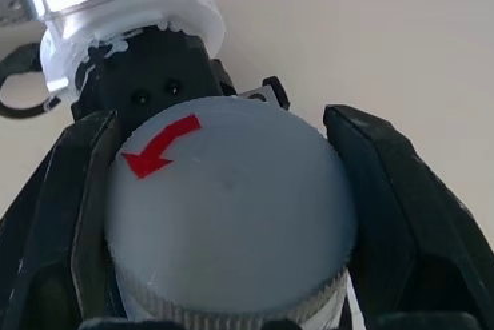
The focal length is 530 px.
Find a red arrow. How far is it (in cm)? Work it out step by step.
Location: (143, 163)
Edge pixels: (129, 168), (199, 125)
Apparent size = √((199 − 129)² + (168 − 125)²) = 82 px
Actual size ≈ 1.8 cm
Distance = focal length × actual size ÷ apparent size = 530 × 1.8 ÷ 82 = 11.6 cm
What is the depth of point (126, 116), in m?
0.15
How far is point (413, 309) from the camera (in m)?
0.08
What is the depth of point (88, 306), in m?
0.08
